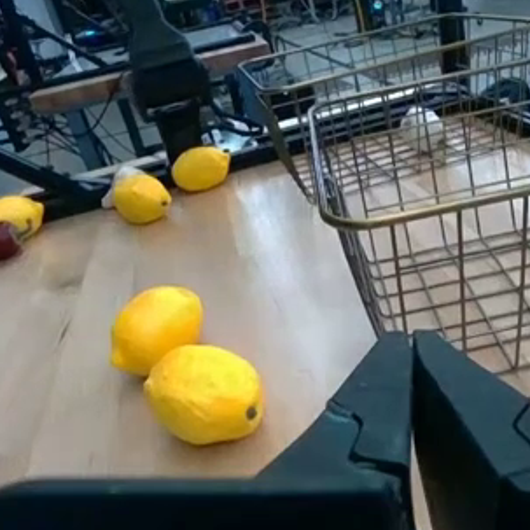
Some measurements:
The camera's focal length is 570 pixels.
The real width of the yellow lemon at column 203, row 390 is roughly 57 millimeters.
